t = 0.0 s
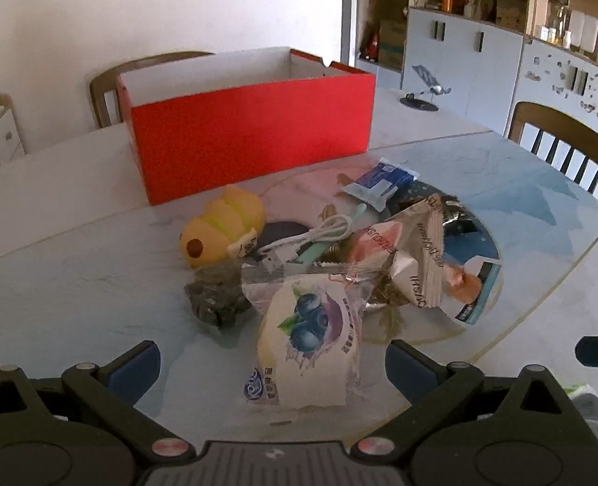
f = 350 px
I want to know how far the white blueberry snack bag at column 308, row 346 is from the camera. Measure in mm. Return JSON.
{"value_mm": 173}
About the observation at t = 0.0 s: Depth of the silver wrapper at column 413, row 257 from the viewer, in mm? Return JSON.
{"value_mm": 229}
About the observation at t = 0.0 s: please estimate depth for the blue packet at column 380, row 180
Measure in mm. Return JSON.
{"value_mm": 366}
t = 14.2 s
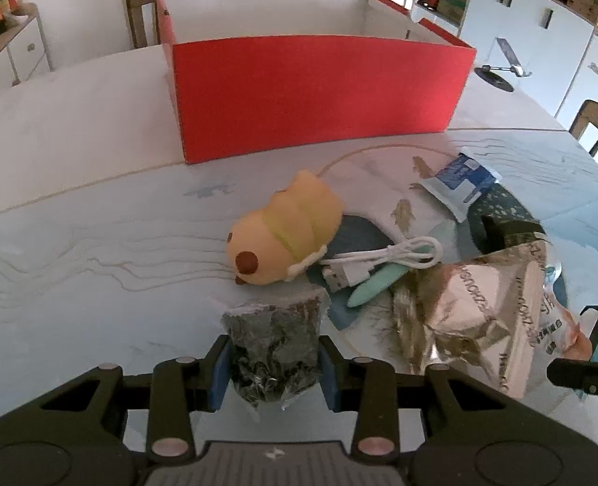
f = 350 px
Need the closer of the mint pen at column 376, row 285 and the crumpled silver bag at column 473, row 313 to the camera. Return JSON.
{"value": "crumpled silver bag"}
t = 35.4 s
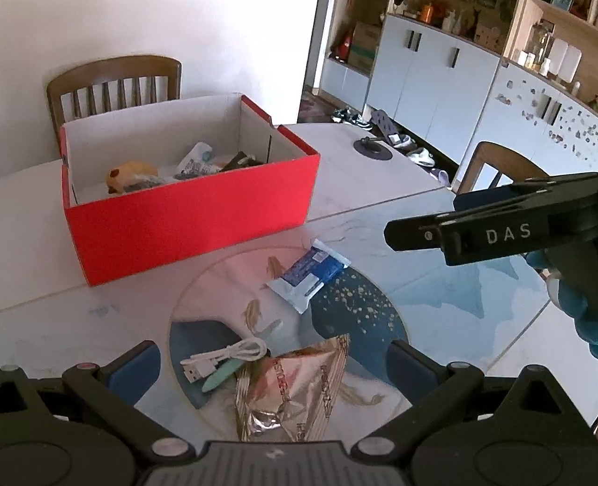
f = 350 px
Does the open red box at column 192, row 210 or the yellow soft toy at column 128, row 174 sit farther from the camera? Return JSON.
{"value": "yellow soft toy"}
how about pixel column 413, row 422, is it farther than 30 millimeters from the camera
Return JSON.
{"value": true}
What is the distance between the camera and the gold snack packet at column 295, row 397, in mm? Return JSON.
{"value_mm": 247}
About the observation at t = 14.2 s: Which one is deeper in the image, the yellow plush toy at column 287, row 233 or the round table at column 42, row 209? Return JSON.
{"value": "round table"}
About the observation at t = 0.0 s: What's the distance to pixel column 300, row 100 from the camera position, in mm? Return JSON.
{"value_mm": 341}
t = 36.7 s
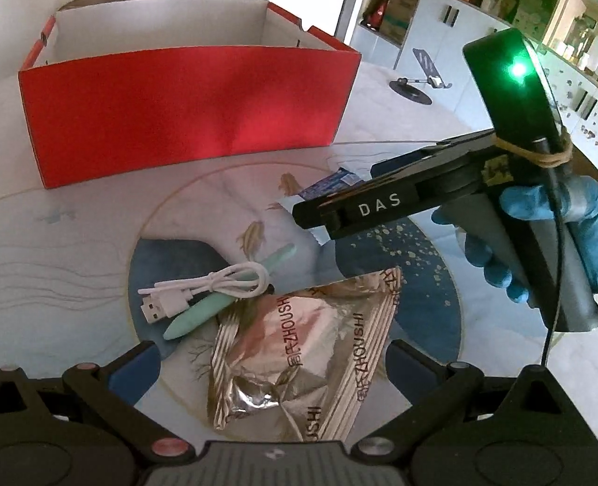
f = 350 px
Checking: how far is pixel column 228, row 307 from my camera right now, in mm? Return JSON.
{"value_mm": 184}
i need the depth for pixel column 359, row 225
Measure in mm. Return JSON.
{"value_mm": 171}
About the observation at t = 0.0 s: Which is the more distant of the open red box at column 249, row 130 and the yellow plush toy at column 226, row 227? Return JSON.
{"value": "open red box"}
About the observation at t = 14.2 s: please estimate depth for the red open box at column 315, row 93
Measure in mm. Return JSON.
{"value_mm": 259}
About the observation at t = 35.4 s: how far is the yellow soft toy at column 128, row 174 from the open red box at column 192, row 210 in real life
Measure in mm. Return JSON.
{"value_mm": 135}
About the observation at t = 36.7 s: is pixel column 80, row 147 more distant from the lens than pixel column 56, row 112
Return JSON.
{"value": true}
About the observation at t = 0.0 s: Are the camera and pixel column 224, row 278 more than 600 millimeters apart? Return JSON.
{"value": false}
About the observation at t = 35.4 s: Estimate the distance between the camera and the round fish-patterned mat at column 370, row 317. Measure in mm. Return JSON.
{"value_mm": 354}
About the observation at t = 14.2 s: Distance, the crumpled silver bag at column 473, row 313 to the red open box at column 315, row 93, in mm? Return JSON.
{"value_mm": 200}
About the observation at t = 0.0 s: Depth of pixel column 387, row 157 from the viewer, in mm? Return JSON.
{"value_mm": 442}
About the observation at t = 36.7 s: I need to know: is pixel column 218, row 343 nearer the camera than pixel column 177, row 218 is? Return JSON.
{"value": true}
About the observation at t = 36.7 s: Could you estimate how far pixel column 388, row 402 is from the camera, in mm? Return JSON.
{"value_mm": 172}
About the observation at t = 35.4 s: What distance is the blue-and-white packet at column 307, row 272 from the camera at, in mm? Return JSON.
{"value_mm": 379}
